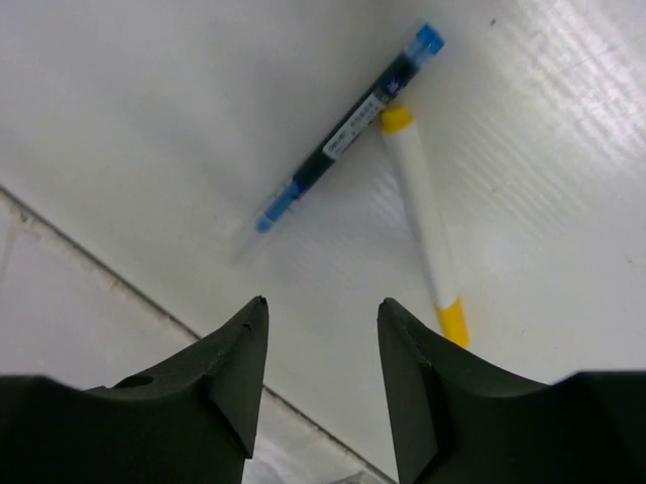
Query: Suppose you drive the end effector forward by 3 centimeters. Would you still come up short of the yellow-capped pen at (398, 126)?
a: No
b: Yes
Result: b
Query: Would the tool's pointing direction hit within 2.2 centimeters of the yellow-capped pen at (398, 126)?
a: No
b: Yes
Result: a
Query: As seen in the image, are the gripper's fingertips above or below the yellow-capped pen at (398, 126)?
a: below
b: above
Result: a
